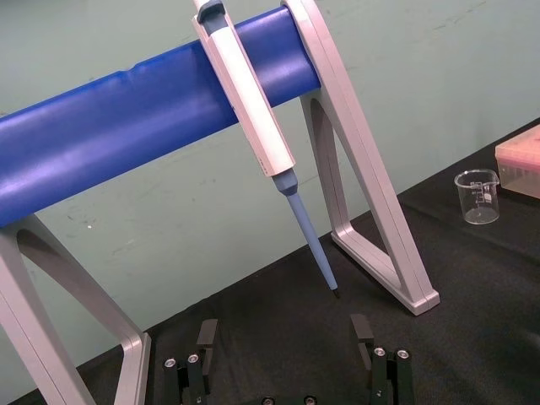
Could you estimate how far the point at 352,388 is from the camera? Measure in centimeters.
23.4 centimeters
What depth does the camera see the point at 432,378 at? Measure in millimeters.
217 millimeters
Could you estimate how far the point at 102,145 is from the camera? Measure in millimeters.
246 millimeters
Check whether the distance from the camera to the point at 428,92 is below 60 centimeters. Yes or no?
No
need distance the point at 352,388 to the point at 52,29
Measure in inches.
25.3 inches
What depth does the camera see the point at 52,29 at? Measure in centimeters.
52.5 centimeters
